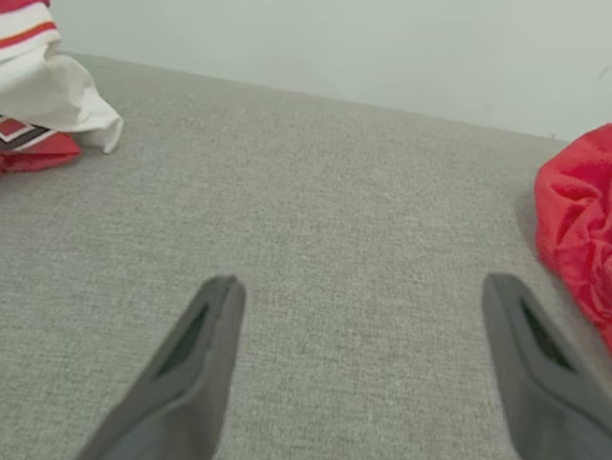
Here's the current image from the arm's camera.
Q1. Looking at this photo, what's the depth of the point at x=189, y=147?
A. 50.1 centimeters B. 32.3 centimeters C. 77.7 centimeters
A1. B

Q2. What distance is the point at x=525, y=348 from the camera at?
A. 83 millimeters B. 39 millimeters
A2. A

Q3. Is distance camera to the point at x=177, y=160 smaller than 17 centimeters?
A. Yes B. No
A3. B

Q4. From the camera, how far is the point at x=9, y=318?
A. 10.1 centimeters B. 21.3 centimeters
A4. B

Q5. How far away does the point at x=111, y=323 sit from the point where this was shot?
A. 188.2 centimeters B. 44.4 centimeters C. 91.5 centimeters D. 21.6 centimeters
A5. D

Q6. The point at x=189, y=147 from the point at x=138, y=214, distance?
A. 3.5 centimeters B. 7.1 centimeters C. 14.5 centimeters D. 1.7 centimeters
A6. B

